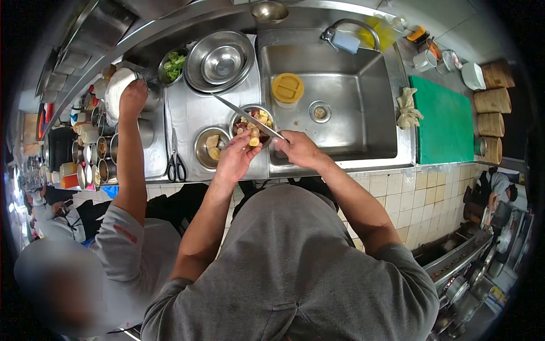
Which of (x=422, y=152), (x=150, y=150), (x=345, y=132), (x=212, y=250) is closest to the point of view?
(x=212, y=250)

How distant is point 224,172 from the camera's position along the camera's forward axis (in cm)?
41.8

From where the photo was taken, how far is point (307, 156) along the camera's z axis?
405 mm

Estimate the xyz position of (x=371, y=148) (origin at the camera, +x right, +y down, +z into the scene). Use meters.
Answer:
(0.567, -0.126, 0.900)

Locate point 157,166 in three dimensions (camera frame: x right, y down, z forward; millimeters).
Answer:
(-510, -15, 641)

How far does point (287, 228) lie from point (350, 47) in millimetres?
673

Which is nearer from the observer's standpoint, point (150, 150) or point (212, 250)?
point (212, 250)

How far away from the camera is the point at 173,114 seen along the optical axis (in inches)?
23.83

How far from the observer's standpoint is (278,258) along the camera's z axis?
0.230 metres

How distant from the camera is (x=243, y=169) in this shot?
47.2 cm

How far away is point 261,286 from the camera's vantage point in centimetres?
18.6

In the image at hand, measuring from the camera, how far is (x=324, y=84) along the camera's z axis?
2.925ft

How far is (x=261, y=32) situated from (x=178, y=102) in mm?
440

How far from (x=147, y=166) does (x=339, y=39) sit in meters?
0.984

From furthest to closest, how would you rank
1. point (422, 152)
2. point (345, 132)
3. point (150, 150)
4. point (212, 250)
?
point (345, 132)
point (150, 150)
point (422, 152)
point (212, 250)

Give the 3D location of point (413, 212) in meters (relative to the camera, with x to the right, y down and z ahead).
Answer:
(1.753, 0.537, 1.634)

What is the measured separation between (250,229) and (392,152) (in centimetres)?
101.1

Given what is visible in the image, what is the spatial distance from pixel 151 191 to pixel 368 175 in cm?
245.7

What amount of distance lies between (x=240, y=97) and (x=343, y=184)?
1.462 ft

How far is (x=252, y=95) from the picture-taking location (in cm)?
57.2

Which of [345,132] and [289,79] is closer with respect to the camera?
[289,79]

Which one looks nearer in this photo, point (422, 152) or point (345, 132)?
point (422, 152)

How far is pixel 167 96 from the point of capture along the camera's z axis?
1.933 ft
